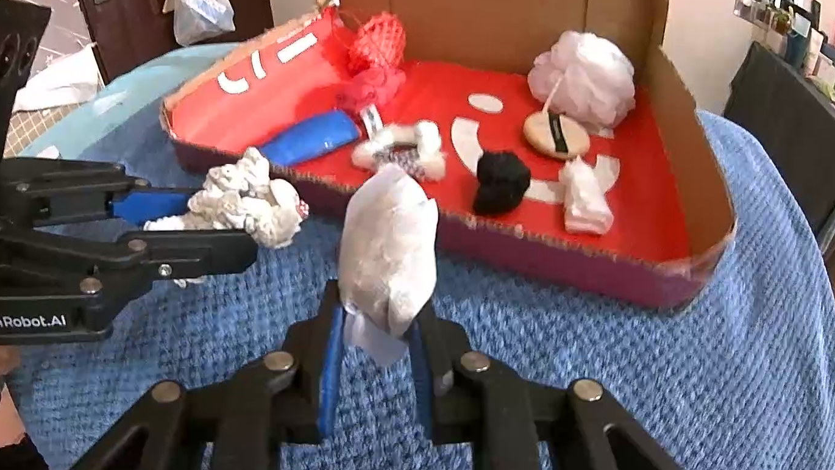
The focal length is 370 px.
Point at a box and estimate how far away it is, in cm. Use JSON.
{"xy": [486, 8], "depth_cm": 32.5}
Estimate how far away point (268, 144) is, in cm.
25.6
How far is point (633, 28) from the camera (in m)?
0.260
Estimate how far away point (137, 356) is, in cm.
15.6
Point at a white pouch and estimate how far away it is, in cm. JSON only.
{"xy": [388, 267], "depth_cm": 10.2}
